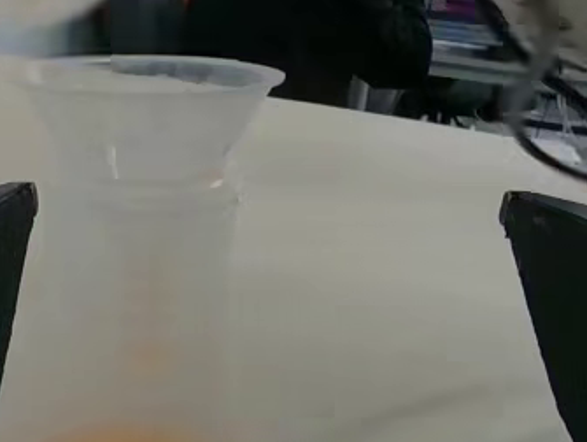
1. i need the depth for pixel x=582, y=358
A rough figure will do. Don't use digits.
Eight centimetres
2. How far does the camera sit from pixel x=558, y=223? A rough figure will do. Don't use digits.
Nine centimetres
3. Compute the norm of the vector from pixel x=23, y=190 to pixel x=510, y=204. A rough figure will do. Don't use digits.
Seven centimetres
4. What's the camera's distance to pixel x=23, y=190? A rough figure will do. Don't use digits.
Nine centimetres
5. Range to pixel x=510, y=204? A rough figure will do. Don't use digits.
Eleven centimetres
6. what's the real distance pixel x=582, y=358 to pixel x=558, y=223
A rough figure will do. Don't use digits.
Two centimetres
